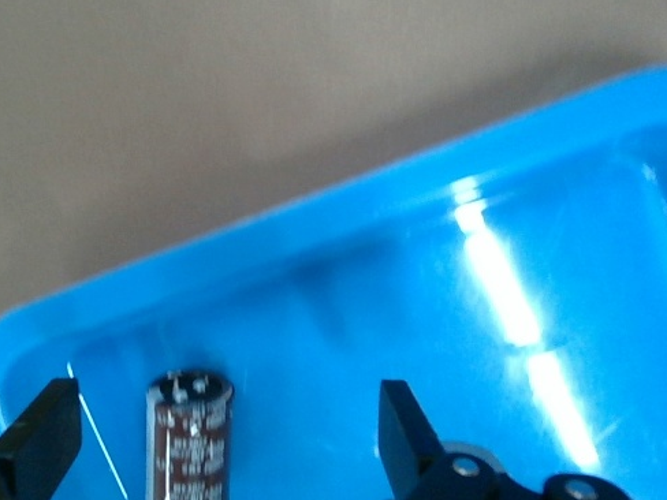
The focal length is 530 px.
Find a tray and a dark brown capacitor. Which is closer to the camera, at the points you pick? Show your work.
Tray: at (301, 235), depth ≈ 15.0 cm
Dark brown capacitor: at (187, 448), depth ≈ 17.6 cm
Compare the depths: 15.0 < 17.6
Closer: tray
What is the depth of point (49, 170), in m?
0.194
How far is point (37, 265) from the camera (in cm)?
20.1
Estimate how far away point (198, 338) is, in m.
0.190
